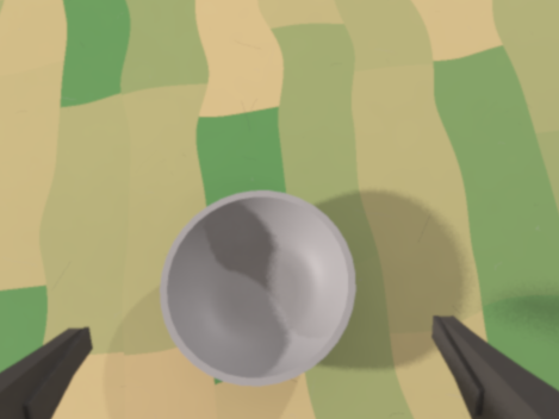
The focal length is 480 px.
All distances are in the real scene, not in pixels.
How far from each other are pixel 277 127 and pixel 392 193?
0.069 meters

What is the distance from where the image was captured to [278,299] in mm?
215

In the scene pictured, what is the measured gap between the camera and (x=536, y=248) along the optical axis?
21.4cm

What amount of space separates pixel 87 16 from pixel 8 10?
52 mm

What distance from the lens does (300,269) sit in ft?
0.717

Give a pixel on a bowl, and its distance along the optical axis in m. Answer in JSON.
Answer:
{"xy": [258, 288], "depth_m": 0.218}

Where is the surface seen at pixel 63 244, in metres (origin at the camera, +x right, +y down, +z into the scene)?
(-0.107, 0.018, 0.241)

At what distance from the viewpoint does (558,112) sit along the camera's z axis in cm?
23.5

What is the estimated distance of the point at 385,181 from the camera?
233 mm

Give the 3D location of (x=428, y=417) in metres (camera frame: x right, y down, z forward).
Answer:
(0.062, 0.086, 0.195)

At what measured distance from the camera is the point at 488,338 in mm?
203

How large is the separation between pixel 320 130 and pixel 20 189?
0.522ft

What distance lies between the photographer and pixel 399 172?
23.4 cm

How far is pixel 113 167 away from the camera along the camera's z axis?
0.253 m
